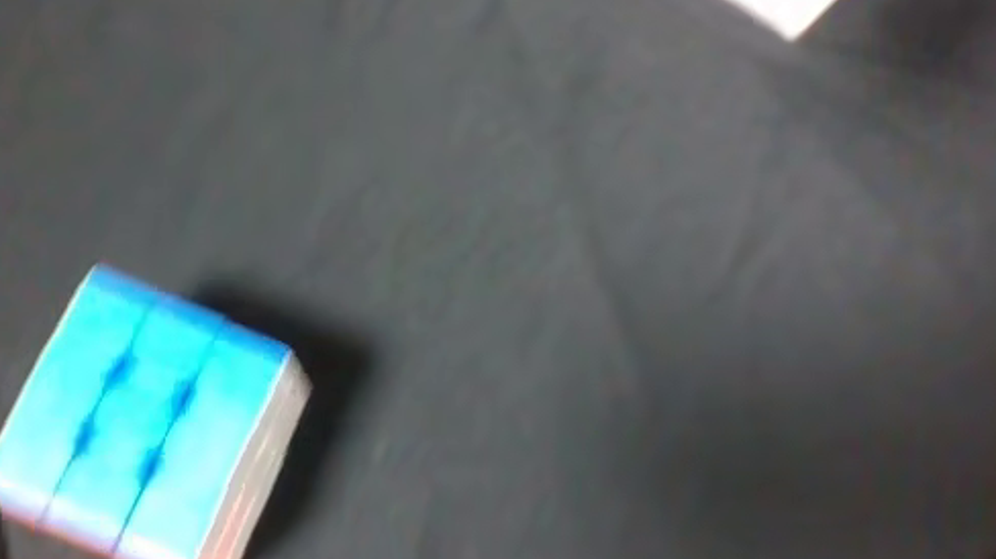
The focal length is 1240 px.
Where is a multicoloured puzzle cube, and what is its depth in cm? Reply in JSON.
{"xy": [139, 451], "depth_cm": 30.6}
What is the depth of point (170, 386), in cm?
31.1
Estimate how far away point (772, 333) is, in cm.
37.1
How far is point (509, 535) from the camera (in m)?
0.354
